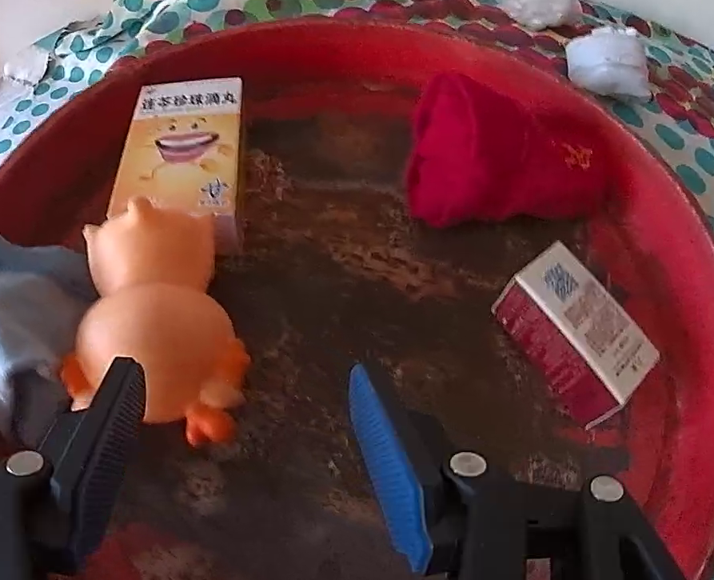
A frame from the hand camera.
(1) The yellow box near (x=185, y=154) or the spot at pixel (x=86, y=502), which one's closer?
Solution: the spot at pixel (x=86, y=502)
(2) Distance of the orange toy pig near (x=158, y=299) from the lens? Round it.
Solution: roughly 5 inches
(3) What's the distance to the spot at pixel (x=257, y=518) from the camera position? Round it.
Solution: roughly 6 inches
